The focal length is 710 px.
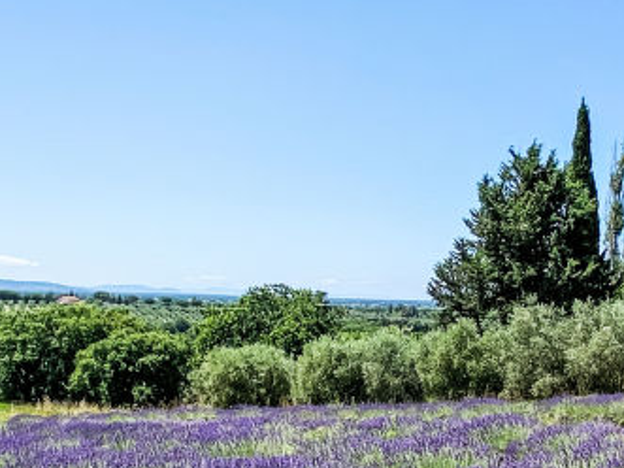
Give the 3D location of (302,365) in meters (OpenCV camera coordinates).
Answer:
(-0.25, 4.23, 22.34)

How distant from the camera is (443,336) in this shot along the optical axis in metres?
20.7

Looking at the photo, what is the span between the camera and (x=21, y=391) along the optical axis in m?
36.0

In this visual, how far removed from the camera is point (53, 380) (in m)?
35.4

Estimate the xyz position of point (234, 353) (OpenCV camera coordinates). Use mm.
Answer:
(-2487, 4064, 23662)

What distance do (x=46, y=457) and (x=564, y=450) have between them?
5067 millimetres

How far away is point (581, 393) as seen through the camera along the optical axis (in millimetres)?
17568

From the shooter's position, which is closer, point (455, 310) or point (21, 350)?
point (455, 310)

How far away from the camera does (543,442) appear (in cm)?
698

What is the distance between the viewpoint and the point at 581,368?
58.6 ft

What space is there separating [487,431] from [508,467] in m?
3.17

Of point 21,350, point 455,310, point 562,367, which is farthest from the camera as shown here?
point 21,350

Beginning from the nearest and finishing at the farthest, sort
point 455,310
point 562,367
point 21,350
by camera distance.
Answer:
point 562,367
point 455,310
point 21,350

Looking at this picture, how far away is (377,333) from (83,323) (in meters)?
21.0

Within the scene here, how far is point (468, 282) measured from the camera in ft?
89.1

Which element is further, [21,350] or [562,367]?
[21,350]

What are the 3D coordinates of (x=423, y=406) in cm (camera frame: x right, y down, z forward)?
(233, 363, 1432)

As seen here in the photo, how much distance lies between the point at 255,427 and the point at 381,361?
11.5 metres

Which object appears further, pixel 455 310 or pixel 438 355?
pixel 455 310

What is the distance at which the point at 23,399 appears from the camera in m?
36.0

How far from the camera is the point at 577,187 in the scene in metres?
27.3

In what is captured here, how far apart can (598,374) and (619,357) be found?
72cm

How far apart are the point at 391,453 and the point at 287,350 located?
2842 centimetres
